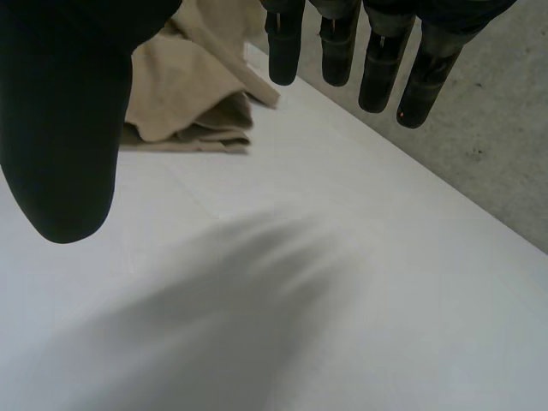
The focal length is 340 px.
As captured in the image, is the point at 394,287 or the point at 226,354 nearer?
the point at 226,354

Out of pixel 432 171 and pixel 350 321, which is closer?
pixel 350 321

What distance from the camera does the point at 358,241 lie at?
1.404ft

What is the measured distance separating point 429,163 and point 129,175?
1.798 ft

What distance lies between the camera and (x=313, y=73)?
0.776 m

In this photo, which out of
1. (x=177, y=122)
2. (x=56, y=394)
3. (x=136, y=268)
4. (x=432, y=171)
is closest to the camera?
(x=56, y=394)

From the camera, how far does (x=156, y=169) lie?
40.1cm

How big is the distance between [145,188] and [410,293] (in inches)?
12.82

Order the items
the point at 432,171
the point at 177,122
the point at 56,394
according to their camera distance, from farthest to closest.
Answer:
1. the point at 432,171
2. the point at 177,122
3. the point at 56,394

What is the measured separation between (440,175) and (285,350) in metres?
0.510

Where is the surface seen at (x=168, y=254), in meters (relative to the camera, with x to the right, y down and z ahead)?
(-0.098, 0.050, 0.322)

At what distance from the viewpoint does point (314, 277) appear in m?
0.362

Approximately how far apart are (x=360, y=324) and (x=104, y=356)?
0.232 m

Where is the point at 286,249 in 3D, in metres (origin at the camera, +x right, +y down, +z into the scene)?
(0.017, 0.052, 0.377)

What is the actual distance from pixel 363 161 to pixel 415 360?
34.3 centimetres

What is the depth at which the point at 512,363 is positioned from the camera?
36.8 centimetres

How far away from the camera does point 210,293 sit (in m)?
0.308

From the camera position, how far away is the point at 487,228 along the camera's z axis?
1.859 ft

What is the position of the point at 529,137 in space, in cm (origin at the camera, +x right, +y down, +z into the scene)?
(43.1, -10.9, 55.6)

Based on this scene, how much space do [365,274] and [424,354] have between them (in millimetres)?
99

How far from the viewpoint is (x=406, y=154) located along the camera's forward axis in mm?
673

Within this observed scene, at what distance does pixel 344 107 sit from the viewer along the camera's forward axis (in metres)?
0.744
